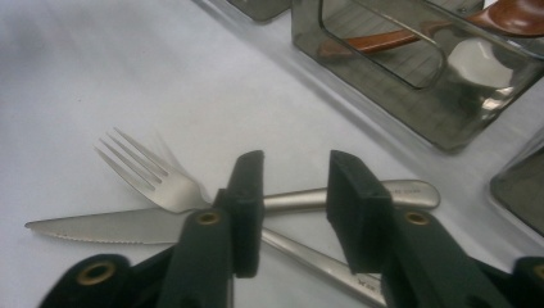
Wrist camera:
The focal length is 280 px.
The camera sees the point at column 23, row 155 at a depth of 0.19 meters.
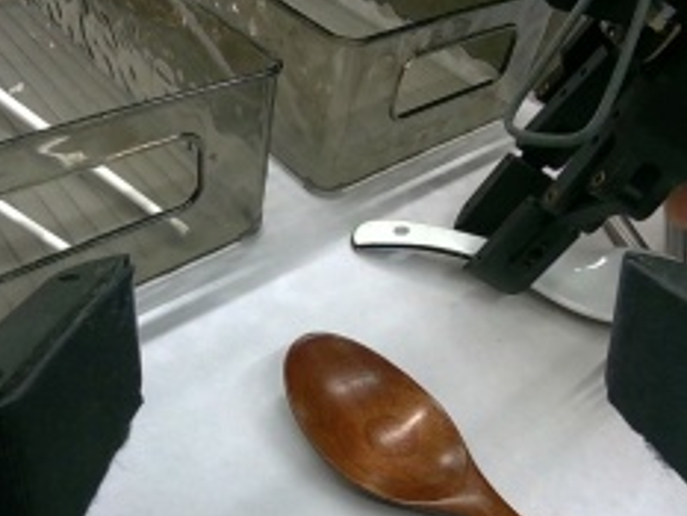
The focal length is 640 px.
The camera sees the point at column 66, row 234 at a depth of 0.25 meters.
